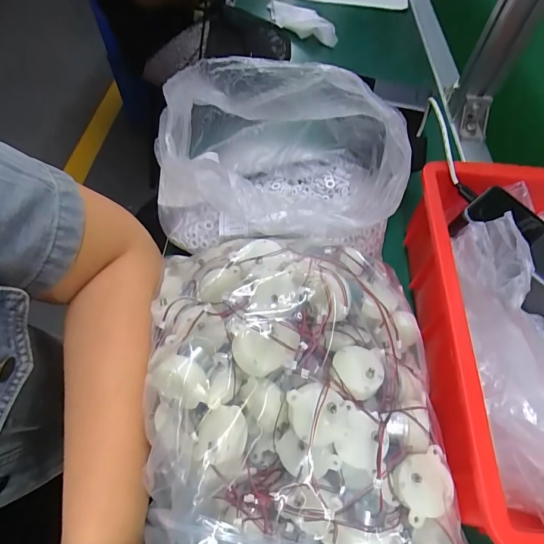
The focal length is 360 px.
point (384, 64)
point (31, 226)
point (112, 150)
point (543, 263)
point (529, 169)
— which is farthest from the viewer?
point (112, 150)

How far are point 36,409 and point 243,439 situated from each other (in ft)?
0.592

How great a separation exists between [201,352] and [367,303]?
0.109 meters

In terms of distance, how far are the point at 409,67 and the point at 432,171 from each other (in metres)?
0.547

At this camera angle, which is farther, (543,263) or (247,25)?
(247,25)

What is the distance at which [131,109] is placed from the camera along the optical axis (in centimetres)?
148.3

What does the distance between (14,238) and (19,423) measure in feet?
0.458

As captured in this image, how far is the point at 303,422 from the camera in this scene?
0.194 meters

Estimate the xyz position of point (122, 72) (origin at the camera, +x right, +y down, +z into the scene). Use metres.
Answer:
(-0.567, -0.759, 1.351)

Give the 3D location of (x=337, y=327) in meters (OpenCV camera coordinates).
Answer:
(0.042, 0.036, 0.230)

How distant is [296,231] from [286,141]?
0.440ft

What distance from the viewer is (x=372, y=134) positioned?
324mm

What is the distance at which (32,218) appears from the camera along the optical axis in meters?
0.224

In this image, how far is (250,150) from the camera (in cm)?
35.1

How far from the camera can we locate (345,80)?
0.727ft

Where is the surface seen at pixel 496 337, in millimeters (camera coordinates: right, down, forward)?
(154, 45, 244)

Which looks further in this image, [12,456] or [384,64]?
[384,64]

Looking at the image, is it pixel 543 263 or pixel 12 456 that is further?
pixel 543 263

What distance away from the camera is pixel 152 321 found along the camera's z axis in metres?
0.251

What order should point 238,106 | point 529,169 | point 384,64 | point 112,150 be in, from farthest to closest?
point 112,150 → point 384,64 → point 529,169 → point 238,106

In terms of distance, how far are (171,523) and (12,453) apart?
0.150 metres

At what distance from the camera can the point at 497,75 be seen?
1.481 feet

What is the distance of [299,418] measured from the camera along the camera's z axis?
19.4 cm
